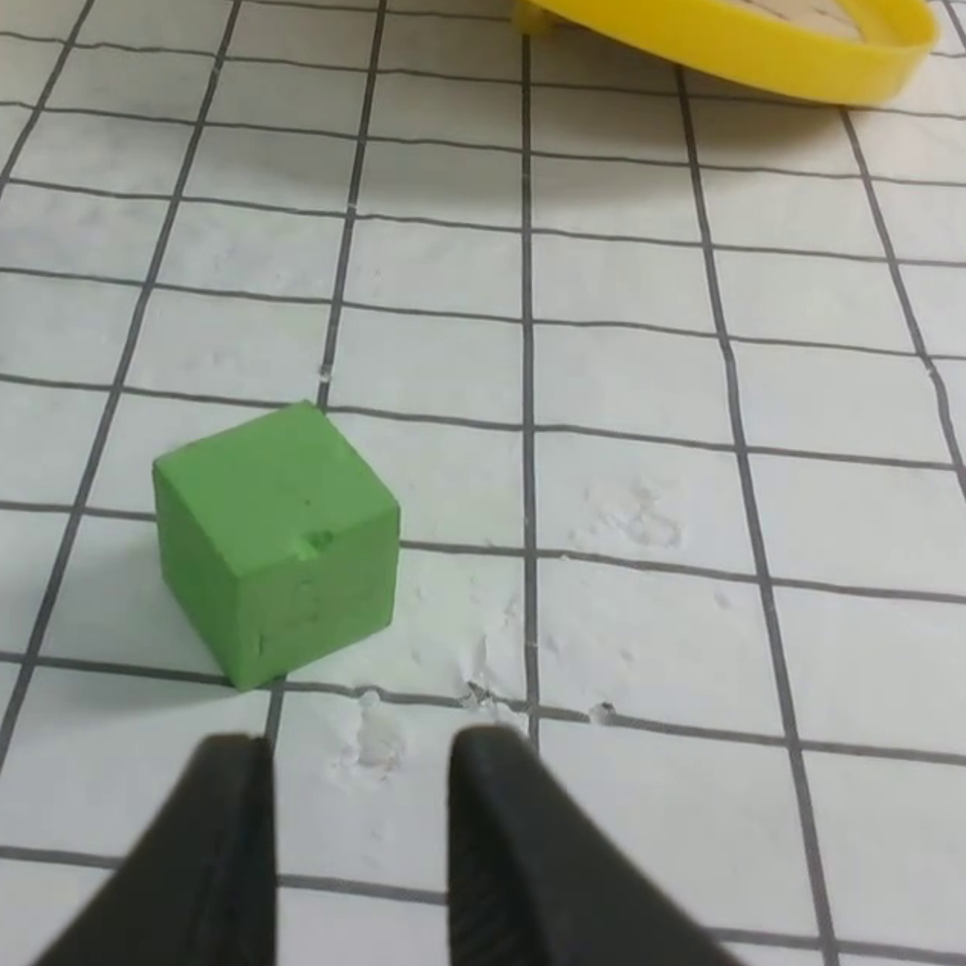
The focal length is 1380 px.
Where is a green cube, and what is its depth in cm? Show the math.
Location: (274, 535)
Edge pixels: (227, 429), (334, 651)
Size in the image = sqrt((334 - 227)^2 + (651 - 429)^2) = 246 px
Actual size: about 4.7 cm
Depth = focal length * actual size / size in the image = 1380 * 4.7 / 246 = 26.4 cm
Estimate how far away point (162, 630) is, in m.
0.275
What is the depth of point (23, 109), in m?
0.421
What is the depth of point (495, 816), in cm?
9.7
